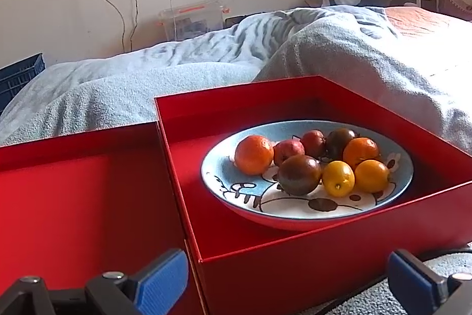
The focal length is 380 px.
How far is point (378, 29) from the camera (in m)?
1.14
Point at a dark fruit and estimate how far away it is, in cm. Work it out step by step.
Pixel: (298, 174)
Endpoints: (277, 175), (321, 175)
Size in the image = 321 - 277 = 44 px
Physical size ≈ 4.1 cm
Depth = focal length × physical size / size in the image = 380 × 4.1 / 44 = 35.4 cm
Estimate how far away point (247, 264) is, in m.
0.21
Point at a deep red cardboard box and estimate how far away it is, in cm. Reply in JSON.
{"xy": [259, 273], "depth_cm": 21.6}
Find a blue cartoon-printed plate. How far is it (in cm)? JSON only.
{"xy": [259, 188], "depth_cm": 38.0}
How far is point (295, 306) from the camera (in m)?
0.24
